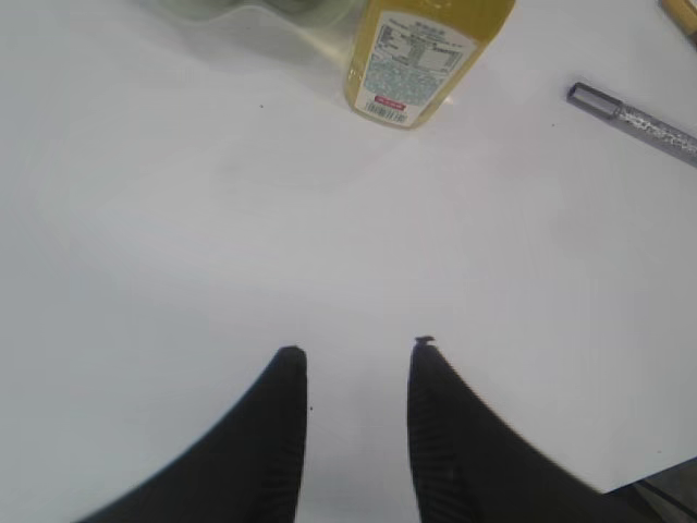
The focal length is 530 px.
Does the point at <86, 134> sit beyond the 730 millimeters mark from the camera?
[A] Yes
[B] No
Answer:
B
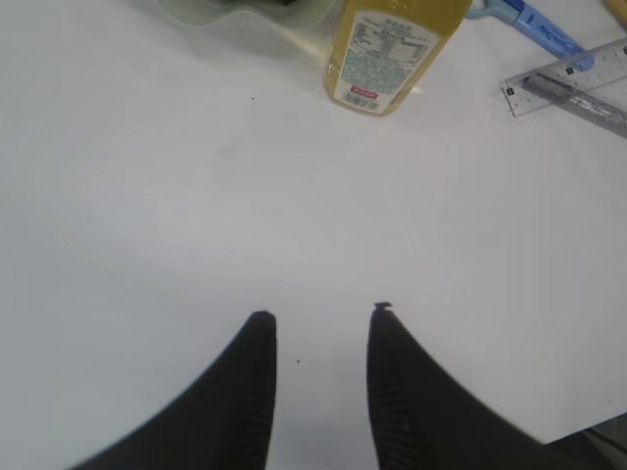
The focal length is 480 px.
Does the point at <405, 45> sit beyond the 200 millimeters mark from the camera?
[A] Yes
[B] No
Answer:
A
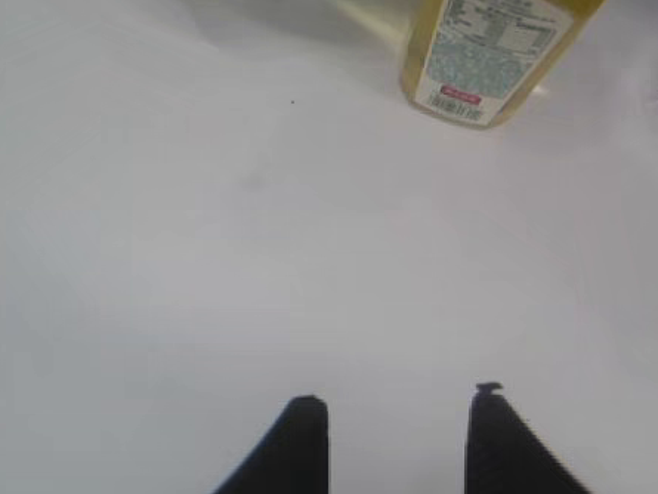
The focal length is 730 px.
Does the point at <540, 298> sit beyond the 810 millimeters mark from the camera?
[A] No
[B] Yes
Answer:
A
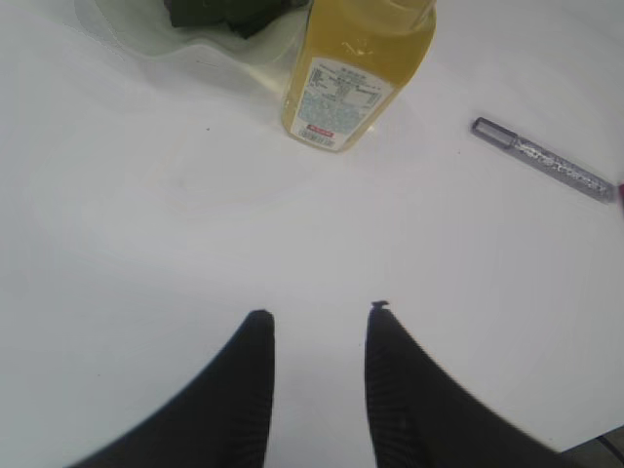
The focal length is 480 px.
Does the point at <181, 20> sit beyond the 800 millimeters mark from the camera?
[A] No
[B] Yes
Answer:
A
